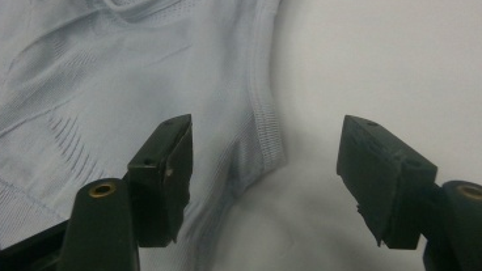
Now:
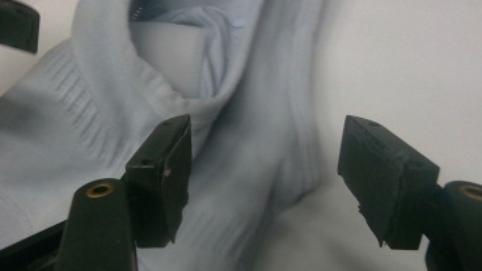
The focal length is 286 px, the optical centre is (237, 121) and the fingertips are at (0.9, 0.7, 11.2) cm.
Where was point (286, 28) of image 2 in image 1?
[245, 13]
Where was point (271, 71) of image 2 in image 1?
[230, 57]
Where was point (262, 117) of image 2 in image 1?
[218, 100]
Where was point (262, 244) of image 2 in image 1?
[224, 226]
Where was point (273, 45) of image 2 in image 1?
[232, 30]
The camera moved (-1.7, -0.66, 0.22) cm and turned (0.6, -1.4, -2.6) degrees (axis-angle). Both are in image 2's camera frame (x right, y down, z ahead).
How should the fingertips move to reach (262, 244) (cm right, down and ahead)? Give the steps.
Same point in image 1: (224, 226)
Lens distortion: small
With the camera's turn undone = (224, 226) rotated by (-0.6, 1.4, 2.6) degrees = (226, 229)
Parallax in x = 226 - 262 = -36 px
Pixels from centre = 226 - 237 = -11 px
Depth = (focal length * move right - pixels from centre * move ahead) / parallax = (286 * (-1.7) - (-11) * 0.22) / (-36) = (-486.2 - (-2.42)) / (-36) = -483.78 / (-36) = 13.4 cm
Right of the camera = (x - centre x) * depth / focal length = (262 - 237) * 13.4 / 286 = 1.2 cm
Down from the camera = (y - centre y) * depth / focal length = (244 - 121) * 13.4 / 286 = 5.8 cm
Offset = (right, down, depth) - fingertips = (1.2, 5.8, 13.4) - (0.9, 0.7, 11.2) = (0.3, 5.1, 2.2) cm
Between the fingers? no
